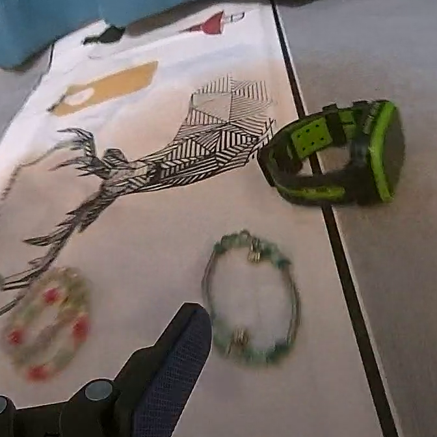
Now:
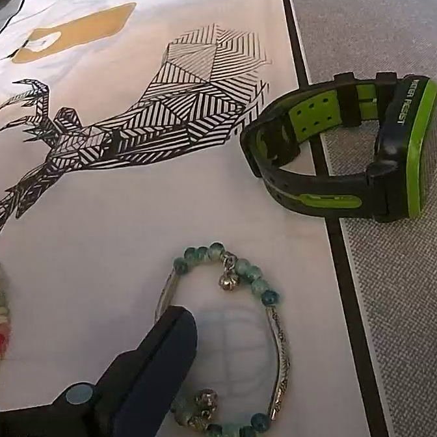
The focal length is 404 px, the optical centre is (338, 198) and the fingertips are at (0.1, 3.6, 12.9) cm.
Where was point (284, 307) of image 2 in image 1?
[295, 269]
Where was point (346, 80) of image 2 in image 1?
[331, 110]
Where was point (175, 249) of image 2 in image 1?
[214, 238]
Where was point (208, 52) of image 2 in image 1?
[225, 99]
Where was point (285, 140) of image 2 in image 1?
[289, 156]
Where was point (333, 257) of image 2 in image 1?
[328, 232]
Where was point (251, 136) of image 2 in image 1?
[265, 155]
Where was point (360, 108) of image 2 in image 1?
[344, 129]
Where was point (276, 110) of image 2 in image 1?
[281, 135]
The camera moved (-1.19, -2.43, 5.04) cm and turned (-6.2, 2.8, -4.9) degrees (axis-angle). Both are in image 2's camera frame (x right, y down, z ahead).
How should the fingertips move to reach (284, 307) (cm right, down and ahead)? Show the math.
In image 1: (295, 269)
Lens distortion: small
Corrected for the turn = (295, 269) rotated by (6.2, -2.8, 4.9) degrees = (272, 220)
Parallax in y = 220 − 307 = -87 px
Pixels from centre = 220 − 198 = 22 px
Depth = (focal length × move down − pixels from centre × move ahead) / parallax = (404 × (-2.43) − 22 × 5.04) / (-87) = (-981.72 − 110.88) / (-87) = -1092.6 / (-87) = 12.6 cm
Right of the camera = (x − centre x) × depth / focal length = (284 − 338) × 12.6 / 404 = -1.7 cm
Down from the camera = (y − centre y) × depth / focal length = (307 − 198) × 12.6 / 404 = 3.4 cm
Offset = (right, down, depth) − fingertips = (-1.7, 3.4, 12.6) − (0.1, 3.6, 12.9) = (-1.8, -0.2, -0.3) cm
If I closed now, would that point be between the fingertips? yes
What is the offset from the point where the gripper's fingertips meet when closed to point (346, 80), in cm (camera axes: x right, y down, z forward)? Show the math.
In image 1: (331, 110)
Lens distortion: small
Corrected for the turn = (331, 110) rotated by (6.2, -2.8, 4.9) degrees = (320, 62)
Parallax in x = 320 − 346 = -26 px
Pixels from centre = 320 − 338 = -18 px
Depth = (focal length × move right − pixels from centre × move ahead) / parallax = (404 × (-1.19) − (-18) × 5.04) / (-26) = (-480.76 − (-90.72)) / (-26) = -390.04 / (-26) = 15.0 cm
Right of the camera = (x − centre x) × depth / focal length = (346 − 338) × 15.0 / 404 = 0.3 cm
Down from the camera = (y − centre y) × depth / focal length = (80 − 198) × 15.0 / 404 = -4.4 cm
Offset = (right, down, depth) − fingertips = (0.3, -4.4, 15.0) − (0.1, 3.6, 12.9) = (0.2, -8.0, 2.1) cm
If I closed now, would that point be between the fingertips? no
